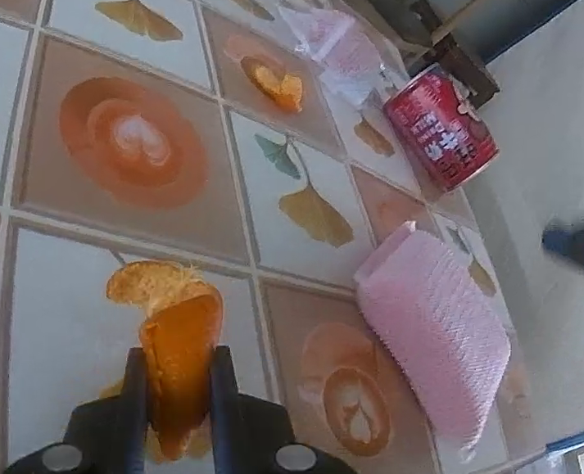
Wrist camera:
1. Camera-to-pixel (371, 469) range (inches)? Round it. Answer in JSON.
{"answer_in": 7}
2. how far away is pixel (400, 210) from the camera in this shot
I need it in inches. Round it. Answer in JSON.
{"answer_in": 13}
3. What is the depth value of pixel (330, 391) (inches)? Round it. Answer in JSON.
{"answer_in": 8}
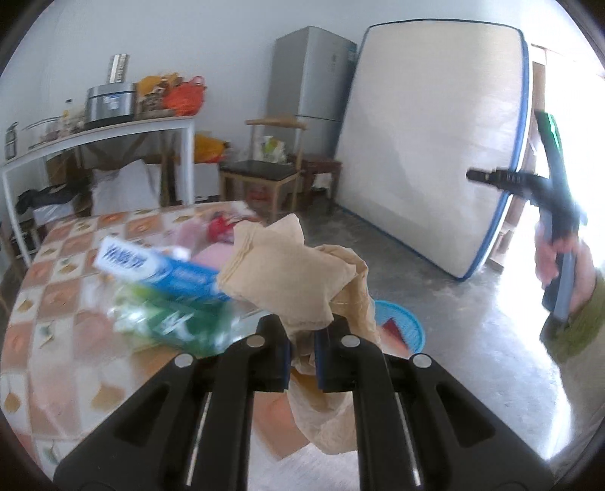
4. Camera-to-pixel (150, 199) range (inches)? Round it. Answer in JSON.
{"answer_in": 52}
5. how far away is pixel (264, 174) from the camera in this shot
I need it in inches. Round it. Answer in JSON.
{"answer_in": 49}
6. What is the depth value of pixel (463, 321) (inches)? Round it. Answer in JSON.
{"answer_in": 37}
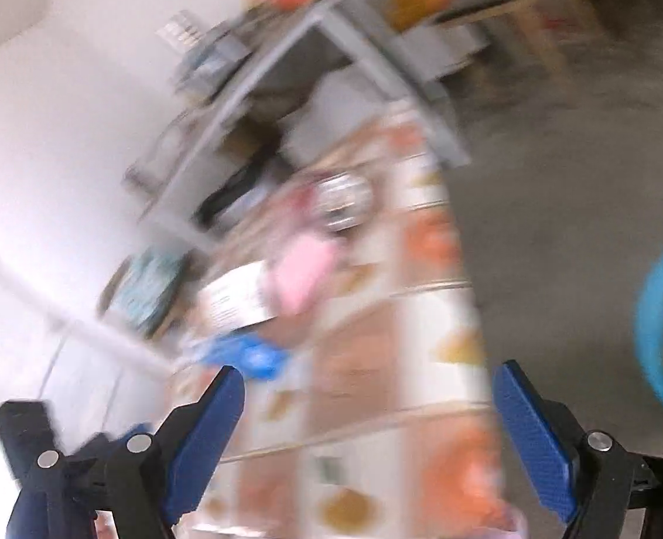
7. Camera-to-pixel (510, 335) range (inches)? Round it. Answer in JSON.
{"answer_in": 27}
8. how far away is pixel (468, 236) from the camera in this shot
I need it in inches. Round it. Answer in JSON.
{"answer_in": 36}
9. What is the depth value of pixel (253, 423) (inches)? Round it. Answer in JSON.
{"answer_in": 12}
